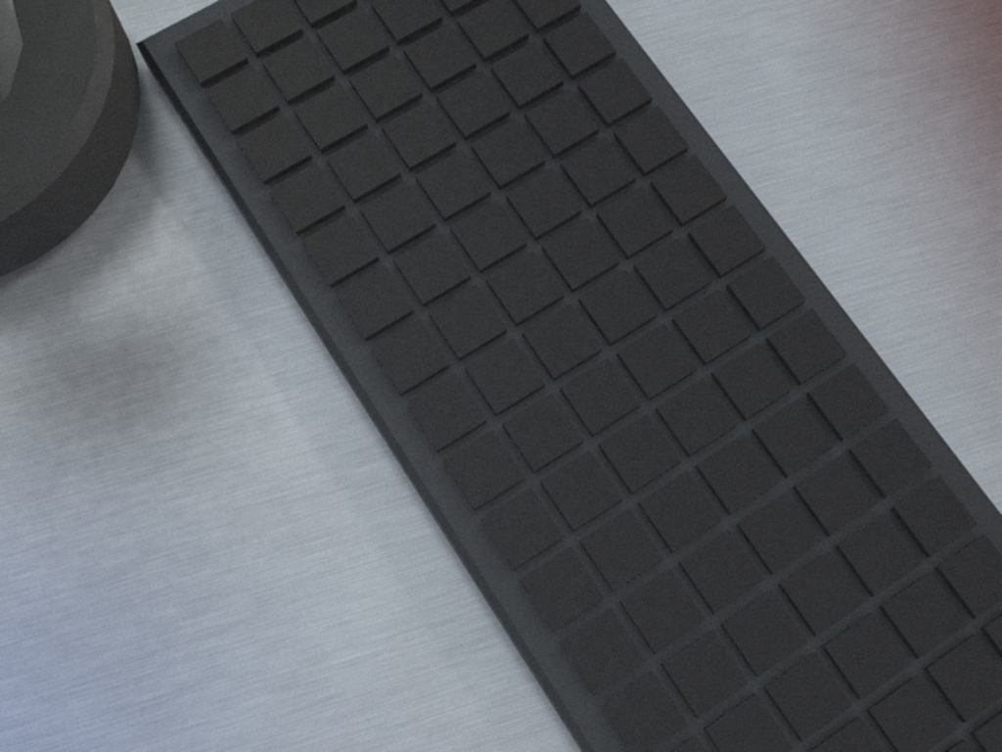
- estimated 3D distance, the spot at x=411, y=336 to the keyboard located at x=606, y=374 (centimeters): 5.5
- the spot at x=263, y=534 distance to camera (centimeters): 33.6
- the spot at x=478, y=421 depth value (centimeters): 32.9
